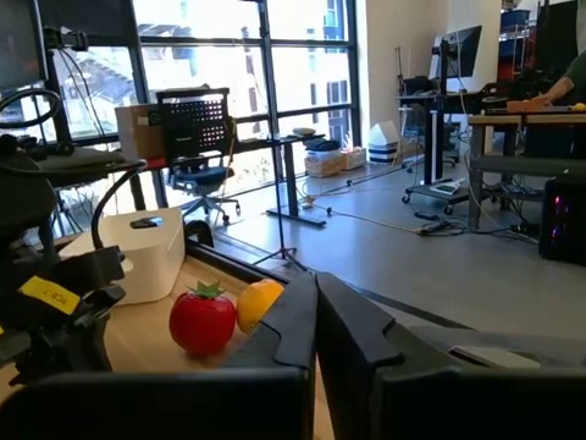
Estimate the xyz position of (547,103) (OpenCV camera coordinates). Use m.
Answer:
(1.660, -0.761, 2.609)

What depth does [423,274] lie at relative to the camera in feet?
8.22

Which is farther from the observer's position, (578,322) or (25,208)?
(578,322)

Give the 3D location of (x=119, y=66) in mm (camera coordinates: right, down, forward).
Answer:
(-1544, -1359, 3454)

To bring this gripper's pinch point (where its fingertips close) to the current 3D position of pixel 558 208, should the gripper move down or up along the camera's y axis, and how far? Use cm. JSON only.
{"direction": "up", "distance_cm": 9.3}

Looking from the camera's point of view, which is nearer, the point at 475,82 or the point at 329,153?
the point at 475,82

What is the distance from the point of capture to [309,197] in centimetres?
412.0

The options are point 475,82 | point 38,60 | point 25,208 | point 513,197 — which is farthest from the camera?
point 475,82

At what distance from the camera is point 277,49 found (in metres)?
4.53

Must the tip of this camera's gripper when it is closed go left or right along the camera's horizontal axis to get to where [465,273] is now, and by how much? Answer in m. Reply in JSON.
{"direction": "right", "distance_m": 1.066}

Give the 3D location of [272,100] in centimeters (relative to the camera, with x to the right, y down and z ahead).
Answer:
(-22.6, -132.8, 441.8)

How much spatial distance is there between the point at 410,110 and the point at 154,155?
147.90 inches

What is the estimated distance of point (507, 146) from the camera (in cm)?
305.0

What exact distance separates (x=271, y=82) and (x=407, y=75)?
2.04 metres

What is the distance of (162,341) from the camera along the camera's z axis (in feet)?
1.43

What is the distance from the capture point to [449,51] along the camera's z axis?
372.0 centimetres

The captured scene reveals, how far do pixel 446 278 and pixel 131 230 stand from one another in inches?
85.01

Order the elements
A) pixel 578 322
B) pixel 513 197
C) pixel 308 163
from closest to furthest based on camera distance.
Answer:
pixel 578 322
pixel 513 197
pixel 308 163

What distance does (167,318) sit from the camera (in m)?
0.48

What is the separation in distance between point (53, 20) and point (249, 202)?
232.9 cm

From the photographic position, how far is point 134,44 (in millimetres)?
3493

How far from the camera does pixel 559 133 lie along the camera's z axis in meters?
2.76

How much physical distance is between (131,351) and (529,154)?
3219 mm

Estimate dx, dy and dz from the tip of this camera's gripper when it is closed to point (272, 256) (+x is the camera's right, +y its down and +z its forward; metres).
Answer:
(-0.155, 0.244, 2.778)

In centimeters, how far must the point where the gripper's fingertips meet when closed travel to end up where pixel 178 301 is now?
32.6

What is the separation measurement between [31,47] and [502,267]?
2617 millimetres

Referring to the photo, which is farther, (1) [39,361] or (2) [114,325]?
(2) [114,325]
